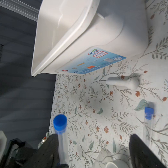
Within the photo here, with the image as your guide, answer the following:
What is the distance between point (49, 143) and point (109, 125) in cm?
23.1

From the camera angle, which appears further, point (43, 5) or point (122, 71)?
point (43, 5)

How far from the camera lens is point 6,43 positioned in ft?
1.934

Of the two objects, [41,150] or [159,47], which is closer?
[41,150]

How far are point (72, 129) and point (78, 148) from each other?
74mm

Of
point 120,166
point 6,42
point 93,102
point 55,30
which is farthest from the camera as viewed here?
point 6,42

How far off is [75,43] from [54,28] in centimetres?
29.5

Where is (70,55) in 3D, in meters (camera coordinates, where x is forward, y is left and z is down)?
(0.219, 0.027, -0.054)

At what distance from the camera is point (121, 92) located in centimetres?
26.5

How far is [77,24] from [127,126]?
22.3 centimetres

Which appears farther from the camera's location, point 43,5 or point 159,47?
point 43,5

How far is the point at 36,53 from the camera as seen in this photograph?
1.221ft

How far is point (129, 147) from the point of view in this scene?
0.320ft

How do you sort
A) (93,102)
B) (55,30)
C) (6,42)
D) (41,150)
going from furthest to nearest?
(6,42) → (55,30) → (93,102) → (41,150)

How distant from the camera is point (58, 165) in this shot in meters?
0.187

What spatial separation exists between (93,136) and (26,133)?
49.2 centimetres

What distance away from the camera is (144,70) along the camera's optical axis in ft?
0.719

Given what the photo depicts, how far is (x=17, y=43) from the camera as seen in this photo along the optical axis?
613 millimetres

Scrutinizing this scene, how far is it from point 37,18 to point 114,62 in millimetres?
594

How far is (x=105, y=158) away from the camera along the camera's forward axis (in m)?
0.290

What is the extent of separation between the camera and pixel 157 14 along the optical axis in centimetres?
20.5

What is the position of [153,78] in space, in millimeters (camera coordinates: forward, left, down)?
(203, -138, -10)

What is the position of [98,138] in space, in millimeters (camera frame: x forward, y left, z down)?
(317, -44, 145)
